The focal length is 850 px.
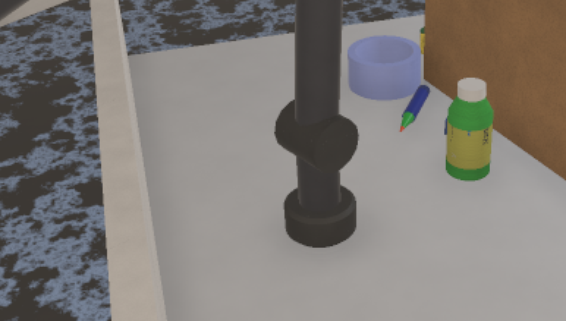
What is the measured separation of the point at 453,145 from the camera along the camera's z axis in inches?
35.26

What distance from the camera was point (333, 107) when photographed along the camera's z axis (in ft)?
2.523

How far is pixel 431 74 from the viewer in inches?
43.04

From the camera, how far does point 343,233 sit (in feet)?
2.710

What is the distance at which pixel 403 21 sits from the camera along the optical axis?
1283mm

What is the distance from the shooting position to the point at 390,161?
95.1 cm

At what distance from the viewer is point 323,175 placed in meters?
0.800

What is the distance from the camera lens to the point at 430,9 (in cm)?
105.1

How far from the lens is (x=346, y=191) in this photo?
84.8cm
